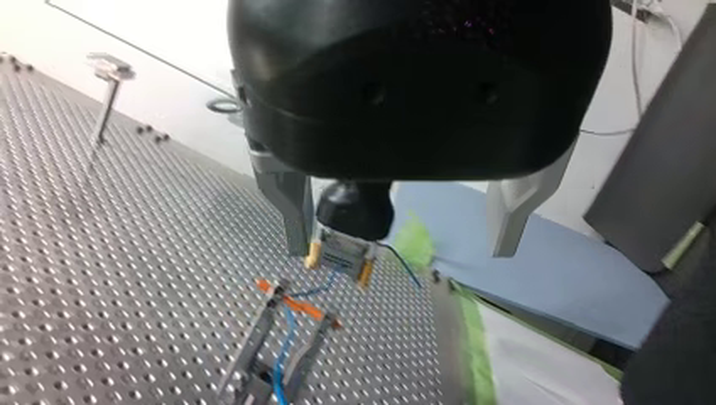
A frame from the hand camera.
Pick the farther one: the spot at pixel (105, 345) or the spot at pixel (363, 373). Answer: spot at pixel (363, 373)
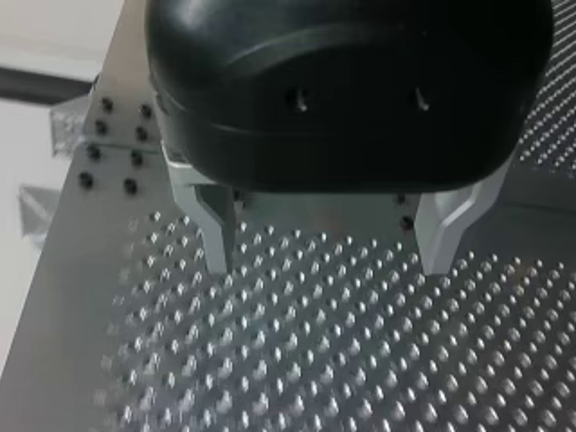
Pick the farther one: the spot at pixel (526, 179) or the spot at pixel (29, 213). Answer: spot at pixel (526, 179)
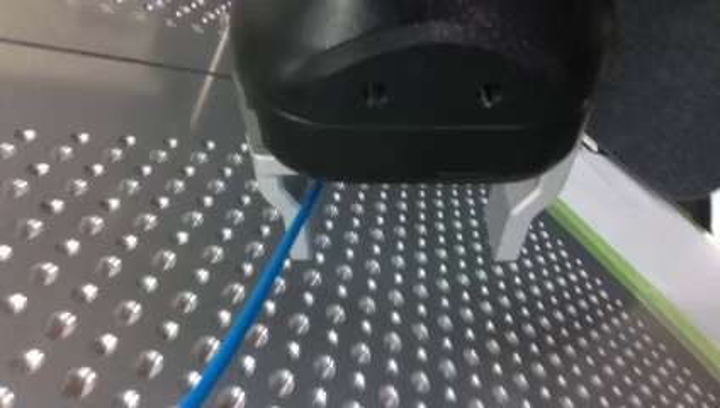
Pick the farther one: the spot at pixel (635, 126) or the spot at pixel (226, 121). Answer: spot at pixel (635, 126)
